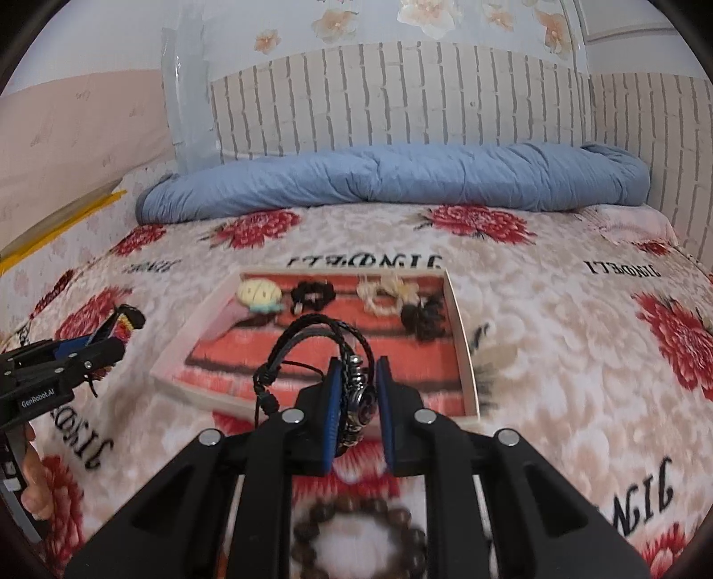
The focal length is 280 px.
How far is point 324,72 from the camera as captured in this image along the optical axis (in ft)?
2.88

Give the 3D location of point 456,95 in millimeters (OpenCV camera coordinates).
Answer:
(409, -812, 867)

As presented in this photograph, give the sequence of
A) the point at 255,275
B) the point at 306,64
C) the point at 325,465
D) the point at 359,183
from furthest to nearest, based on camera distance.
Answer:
1. the point at 306,64
2. the point at 359,183
3. the point at 255,275
4. the point at 325,465

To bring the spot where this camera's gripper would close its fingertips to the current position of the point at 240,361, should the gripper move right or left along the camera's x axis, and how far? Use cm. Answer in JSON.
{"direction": "left", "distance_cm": 13.7}

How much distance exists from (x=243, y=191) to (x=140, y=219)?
57.1 cm

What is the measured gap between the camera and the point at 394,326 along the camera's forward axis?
1.079 ft

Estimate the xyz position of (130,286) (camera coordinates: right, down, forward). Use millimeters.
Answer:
(-528, -13, 476)

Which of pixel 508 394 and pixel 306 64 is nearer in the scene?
pixel 508 394

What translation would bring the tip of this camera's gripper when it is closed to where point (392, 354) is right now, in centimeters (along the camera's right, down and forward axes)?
(3.7, 3.1, 16.2)

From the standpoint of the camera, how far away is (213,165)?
1143 mm

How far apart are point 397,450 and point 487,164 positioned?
2.724 ft

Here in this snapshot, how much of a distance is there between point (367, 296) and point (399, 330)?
0.203ft

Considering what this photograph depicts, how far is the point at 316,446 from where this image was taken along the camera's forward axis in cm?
6.6

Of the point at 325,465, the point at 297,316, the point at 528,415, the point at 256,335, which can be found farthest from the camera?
the point at 297,316

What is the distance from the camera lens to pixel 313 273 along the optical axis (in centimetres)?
40.6

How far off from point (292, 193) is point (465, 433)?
0.81m

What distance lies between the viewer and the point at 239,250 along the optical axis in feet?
1.88

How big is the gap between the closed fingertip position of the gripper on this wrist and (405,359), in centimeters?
16.7

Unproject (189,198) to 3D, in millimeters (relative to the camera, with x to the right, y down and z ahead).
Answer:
(-608, -338, 815)

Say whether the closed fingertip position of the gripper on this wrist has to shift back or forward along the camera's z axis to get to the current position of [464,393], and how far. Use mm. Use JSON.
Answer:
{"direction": "forward", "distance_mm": 100}

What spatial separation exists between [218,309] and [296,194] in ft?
1.67

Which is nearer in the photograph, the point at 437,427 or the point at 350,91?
the point at 437,427

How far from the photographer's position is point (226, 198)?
789 mm

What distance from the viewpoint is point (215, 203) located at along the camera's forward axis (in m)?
0.80

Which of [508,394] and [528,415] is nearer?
[528,415]

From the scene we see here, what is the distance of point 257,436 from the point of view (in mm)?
65

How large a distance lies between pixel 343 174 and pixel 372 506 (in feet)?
2.50
